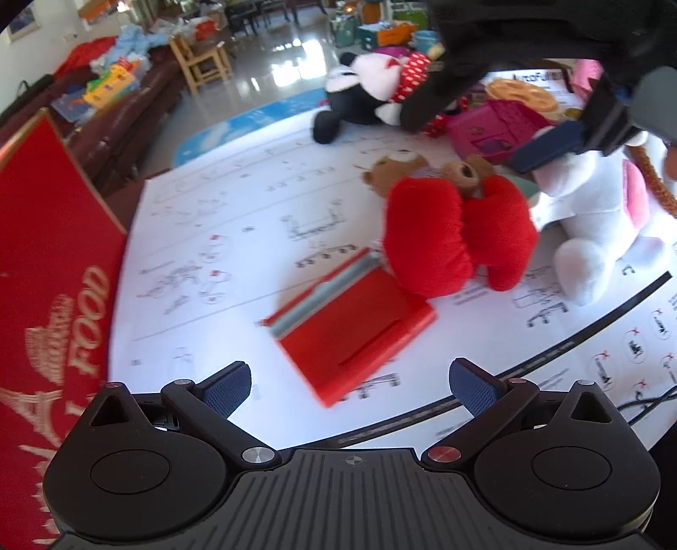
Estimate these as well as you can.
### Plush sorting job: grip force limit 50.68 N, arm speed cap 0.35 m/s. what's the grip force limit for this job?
The grip force limit is 50.68 N.

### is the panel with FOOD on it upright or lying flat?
Standing upright

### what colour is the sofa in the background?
The sofa is dark brown.

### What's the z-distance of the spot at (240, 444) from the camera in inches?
2.5 in

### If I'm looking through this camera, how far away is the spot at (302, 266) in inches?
10.1 in

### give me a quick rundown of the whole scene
A dark gripper is over a white surface printed with line drawings, with several plush toys and a flat rectangular item on it. A panel with FOOD printed on it stands at the left. Behind are a cluttered sofa, a small wooden chair and a shiny floor.

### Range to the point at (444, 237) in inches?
7.0 in

